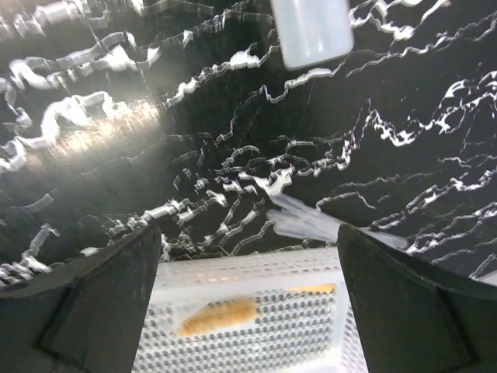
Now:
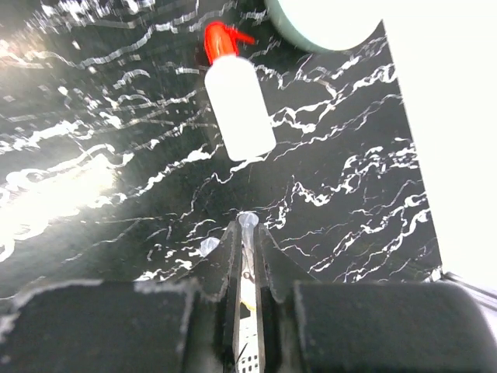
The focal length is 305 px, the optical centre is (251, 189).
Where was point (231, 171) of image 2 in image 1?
[286, 85]
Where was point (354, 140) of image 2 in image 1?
[468, 57]
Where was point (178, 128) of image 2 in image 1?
[220, 17]
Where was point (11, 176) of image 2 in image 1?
[14, 64]
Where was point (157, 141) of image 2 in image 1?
[191, 34]
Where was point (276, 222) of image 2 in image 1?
[338, 160]
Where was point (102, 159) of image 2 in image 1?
[120, 52]
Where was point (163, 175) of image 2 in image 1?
[197, 81]
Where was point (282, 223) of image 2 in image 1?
[345, 162]
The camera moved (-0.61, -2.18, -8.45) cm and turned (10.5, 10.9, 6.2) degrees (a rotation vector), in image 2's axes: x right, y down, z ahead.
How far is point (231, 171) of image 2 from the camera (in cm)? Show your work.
Match in image 1: (286, 85)
Lens distortion: small
Without the rotation = (286, 85) rotated by (-10.5, -10.9, -6.2) degrees = (219, 145)
Disparity in y = 145 - 171 = -26 px
Pixels from centre = 145 - 189 = -44 px
Depth = (focal length * move down - pixels from centre * move ahead) / disparity = (305 * (-2.18) - (-44) * (-8.45)) / (-26) = (-664.9 - 371.8) / (-26) = -1036.7 / (-26) = 39.9 cm
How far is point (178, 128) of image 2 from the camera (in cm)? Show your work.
Match in image 1: (220, 17)
Lens distortion: small
Without the rotation = (220, 17) rotated by (-10.5, -10.9, -6.2) degrees = (149, 86)
Disparity in y = 86 - 128 = -42 px
Pixels from centre = 86 - 189 = -103 px
Depth = (focal length * move down - pixels from centre * move ahead) / disparity = (305 * (-2.18) - (-103) * (-8.45)) / (-42) = (-664.9 - 870.35) / (-42) = -1535.25 / (-42) = 36.6 cm
